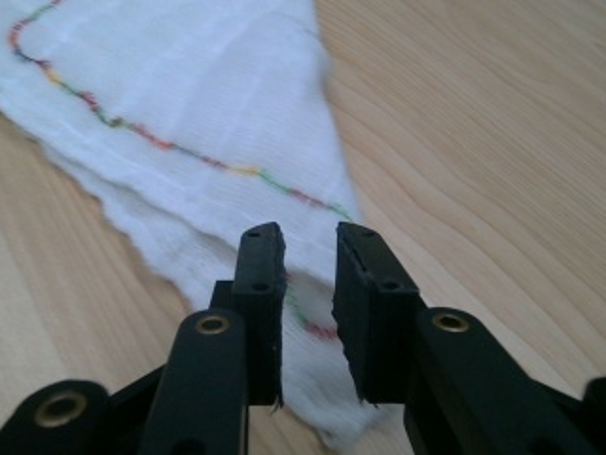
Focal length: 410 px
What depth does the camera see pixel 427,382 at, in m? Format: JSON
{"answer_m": 0.067}
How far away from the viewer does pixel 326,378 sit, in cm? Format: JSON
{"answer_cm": 12.2}
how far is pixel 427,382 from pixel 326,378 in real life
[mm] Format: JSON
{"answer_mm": 59}
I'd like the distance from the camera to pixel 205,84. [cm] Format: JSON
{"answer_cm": 18.5}
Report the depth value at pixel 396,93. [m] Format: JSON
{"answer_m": 0.216}
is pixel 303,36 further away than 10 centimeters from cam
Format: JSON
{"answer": true}
